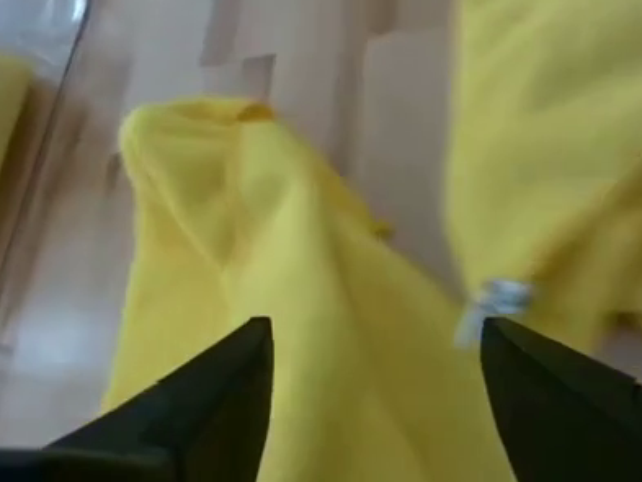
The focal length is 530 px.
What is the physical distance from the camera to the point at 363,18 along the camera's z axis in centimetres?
23.1

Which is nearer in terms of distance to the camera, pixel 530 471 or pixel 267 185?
pixel 530 471

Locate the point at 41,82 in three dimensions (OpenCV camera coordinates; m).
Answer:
(-0.164, -0.093, 0.313)

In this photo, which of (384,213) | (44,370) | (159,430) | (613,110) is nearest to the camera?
(159,430)

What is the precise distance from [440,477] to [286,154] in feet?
0.36

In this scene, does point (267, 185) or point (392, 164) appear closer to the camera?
point (267, 185)

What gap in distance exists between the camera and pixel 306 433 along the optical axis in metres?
0.14

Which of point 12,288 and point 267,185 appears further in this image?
point 12,288

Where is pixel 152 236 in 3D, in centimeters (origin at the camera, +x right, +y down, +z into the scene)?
(-6.9, -0.2, 21.8)

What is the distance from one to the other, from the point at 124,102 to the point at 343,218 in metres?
0.16

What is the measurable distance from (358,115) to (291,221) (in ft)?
0.23

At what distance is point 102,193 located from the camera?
0.26 metres

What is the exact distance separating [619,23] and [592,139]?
34 mm

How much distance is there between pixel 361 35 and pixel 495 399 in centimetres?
17.7

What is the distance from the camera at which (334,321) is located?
0.490 feet

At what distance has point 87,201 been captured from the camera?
266 mm

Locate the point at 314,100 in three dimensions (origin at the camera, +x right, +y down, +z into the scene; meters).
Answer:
(-0.003, -0.060, 0.228)

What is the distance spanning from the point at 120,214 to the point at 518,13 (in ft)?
0.63

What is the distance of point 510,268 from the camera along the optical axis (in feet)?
0.45

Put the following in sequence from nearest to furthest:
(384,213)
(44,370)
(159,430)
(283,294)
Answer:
(159,430) < (283,294) < (384,213) < (44,370)

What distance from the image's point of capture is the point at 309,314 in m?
0.15

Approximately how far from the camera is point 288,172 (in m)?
0.18

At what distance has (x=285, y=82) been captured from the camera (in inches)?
9.36
